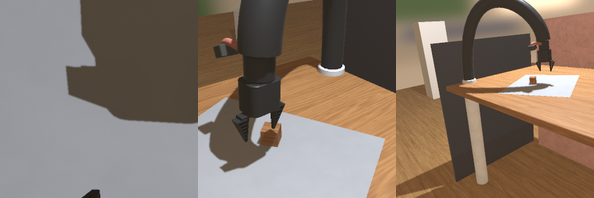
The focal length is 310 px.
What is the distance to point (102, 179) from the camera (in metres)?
0.235

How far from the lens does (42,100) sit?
0.737 ft

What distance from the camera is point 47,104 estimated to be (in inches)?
8.84

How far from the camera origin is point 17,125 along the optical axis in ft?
0.777

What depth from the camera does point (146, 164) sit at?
221mm

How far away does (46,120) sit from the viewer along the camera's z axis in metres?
0.229

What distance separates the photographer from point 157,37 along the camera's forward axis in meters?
0.189

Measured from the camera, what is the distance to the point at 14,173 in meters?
0.253
